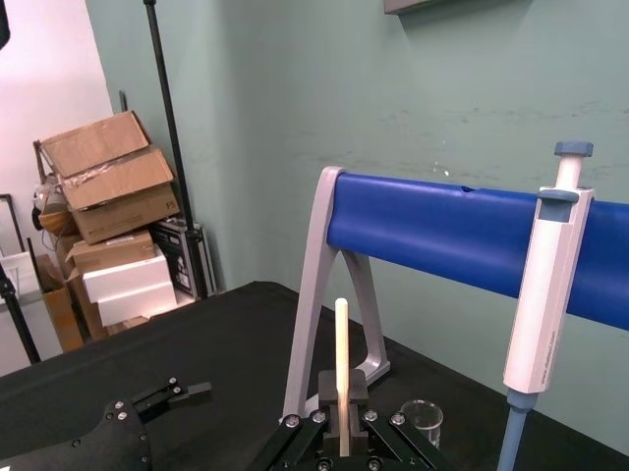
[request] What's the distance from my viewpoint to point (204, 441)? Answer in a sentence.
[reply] Point (204, 441) appears at a camera distance of 413 mm.
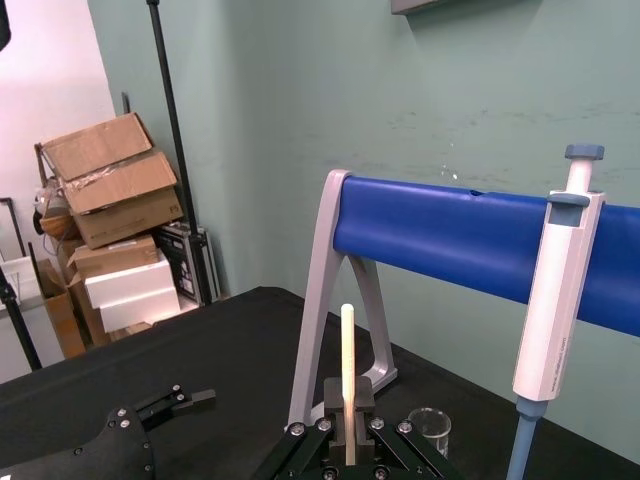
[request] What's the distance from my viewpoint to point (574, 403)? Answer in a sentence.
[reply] Point (574, 403) appears at a camera distance of 675 mm.
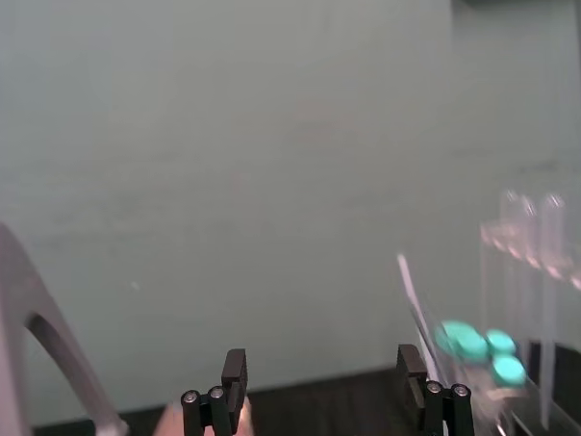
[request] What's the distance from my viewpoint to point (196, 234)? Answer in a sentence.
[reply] Point (196, 234) appears at a camera distance of 704 mm.
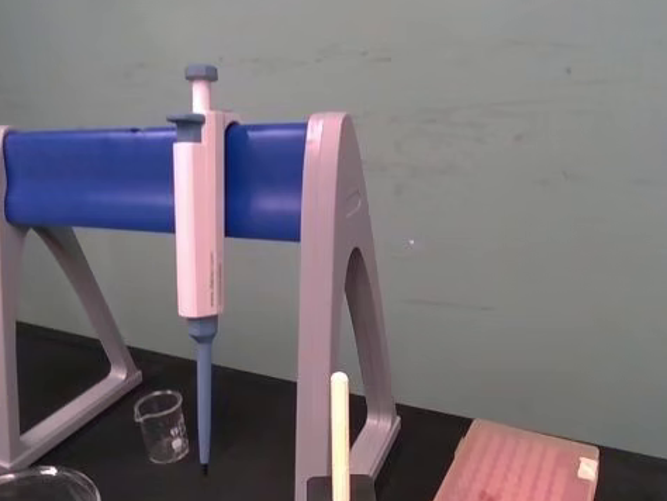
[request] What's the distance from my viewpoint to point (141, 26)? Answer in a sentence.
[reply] Point (141, 26) appears at a camera distance of 821 mm.
